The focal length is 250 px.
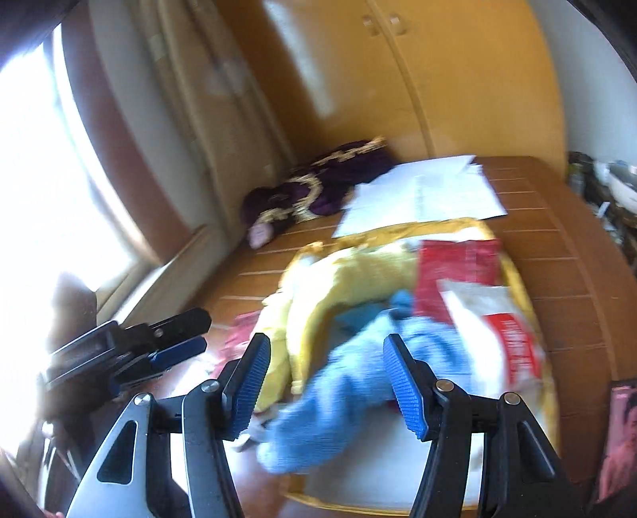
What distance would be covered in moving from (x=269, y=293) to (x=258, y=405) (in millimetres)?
198

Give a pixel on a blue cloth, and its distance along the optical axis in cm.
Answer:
(339, 391), 15.8 cm

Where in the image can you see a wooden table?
[577, 287]

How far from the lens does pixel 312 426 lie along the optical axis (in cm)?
14.0

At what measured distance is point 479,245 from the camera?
20.4 cm

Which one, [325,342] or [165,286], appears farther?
[165,286]

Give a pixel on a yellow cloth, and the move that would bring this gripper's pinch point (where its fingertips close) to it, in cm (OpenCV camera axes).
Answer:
(358, 279), offset (3.1, -3.2, 9.7)

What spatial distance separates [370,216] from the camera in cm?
43.6

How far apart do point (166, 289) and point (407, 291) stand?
0.442 m

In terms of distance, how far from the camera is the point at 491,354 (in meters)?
0.118

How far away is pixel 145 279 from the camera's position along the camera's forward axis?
434 millimetres

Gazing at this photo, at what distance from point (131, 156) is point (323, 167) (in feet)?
1.528

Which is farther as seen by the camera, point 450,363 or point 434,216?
point 434,216

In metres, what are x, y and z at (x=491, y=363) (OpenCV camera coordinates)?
(0.100, 0.053, 0.115)

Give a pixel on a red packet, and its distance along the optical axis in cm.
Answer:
[458, 271], 19.8 cm

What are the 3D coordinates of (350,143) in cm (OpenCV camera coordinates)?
(6.8, -33.5, 56.4)

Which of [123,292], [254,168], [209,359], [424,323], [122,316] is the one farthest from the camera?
[254,168]

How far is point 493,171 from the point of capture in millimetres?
403

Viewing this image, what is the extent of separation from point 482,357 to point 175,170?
618mm

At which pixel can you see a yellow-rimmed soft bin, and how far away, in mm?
[438,227], 277 mm

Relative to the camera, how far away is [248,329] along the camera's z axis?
0.302 m

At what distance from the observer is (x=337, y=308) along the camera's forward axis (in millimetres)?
222
